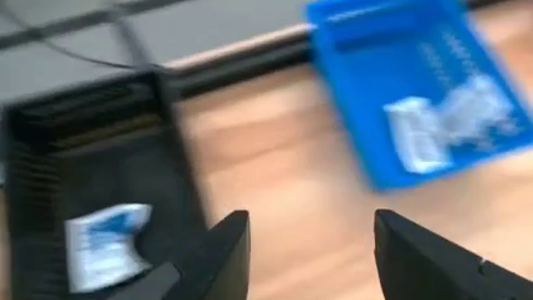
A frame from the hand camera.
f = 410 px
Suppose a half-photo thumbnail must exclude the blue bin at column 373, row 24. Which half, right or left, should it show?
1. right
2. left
2
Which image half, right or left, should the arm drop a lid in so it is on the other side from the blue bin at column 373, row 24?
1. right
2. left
2
